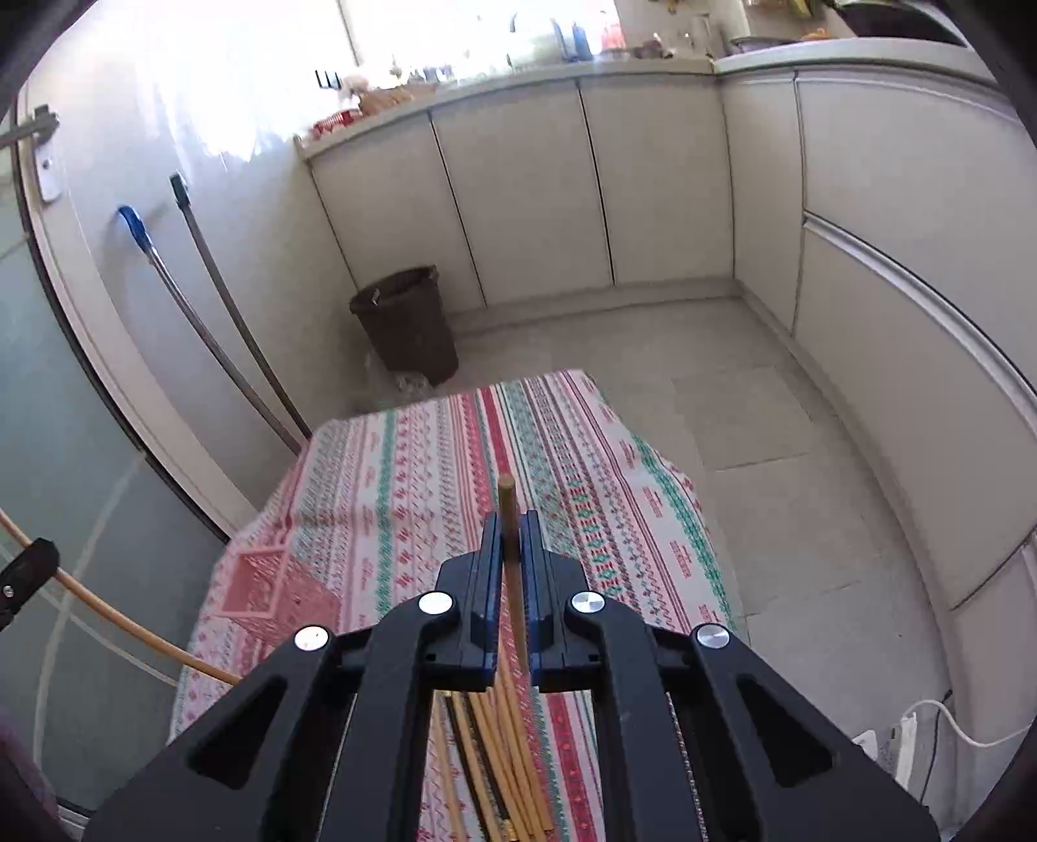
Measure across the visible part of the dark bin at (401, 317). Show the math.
Actual size: about 21.4 cm
Edge pixels: (370, 339), (446, 321)
Size in the image = sqrt((446 - 370)^2 + (339 - 321)^2) = 78 px
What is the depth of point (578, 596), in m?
0.080
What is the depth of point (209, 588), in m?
0.440
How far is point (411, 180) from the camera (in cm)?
95.6
